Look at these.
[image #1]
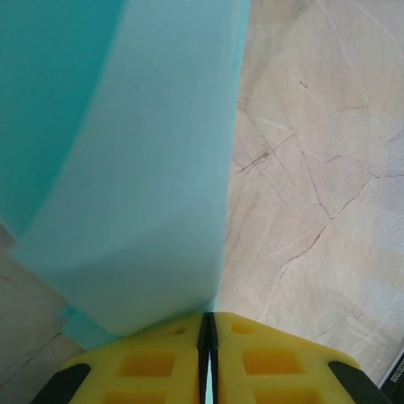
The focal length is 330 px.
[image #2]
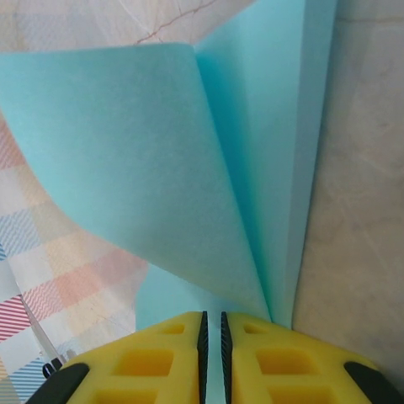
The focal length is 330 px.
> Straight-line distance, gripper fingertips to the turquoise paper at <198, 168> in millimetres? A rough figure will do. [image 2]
50 mm
